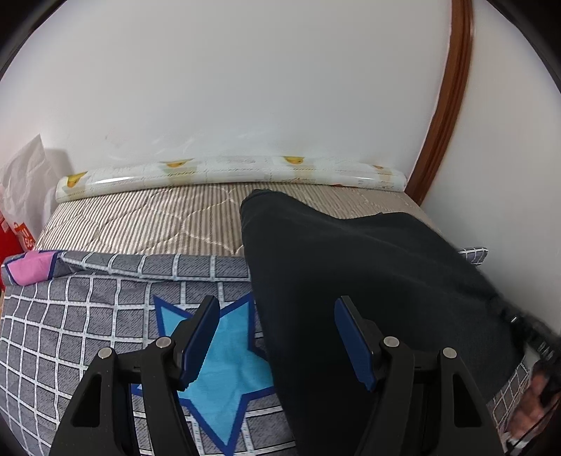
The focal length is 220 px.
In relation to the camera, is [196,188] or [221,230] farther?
[196,188]

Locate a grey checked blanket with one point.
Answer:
(88,316)

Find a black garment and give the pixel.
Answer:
(368, 277)

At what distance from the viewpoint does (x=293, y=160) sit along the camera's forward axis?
439 millimetres

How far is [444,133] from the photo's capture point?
0.443m

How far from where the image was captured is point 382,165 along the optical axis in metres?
0.551

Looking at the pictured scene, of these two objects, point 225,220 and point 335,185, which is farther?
point 335,185

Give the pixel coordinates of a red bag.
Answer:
[14,239]

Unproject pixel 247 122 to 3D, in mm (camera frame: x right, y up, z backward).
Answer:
(-63, 256, -410)

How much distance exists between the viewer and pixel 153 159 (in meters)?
0.402

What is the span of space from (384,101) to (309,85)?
8.42 inches

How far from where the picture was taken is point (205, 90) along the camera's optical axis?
0.339 m

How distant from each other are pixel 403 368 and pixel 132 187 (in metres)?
0.450

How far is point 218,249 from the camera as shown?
0.921 ft

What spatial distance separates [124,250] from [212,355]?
19.5cm

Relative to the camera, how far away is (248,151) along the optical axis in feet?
1.489

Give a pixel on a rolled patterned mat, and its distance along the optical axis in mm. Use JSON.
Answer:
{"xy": [228, 172], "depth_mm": 383}

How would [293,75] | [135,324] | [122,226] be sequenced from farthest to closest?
[293,75]
[122,226]
[135,324]

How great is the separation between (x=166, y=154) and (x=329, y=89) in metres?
0.393

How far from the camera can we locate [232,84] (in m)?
0.344

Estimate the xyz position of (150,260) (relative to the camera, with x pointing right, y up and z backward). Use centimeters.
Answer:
(-14.3, -2.0, -21.4)

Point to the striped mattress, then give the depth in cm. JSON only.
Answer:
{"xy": [147, 221], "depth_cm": 29.7}
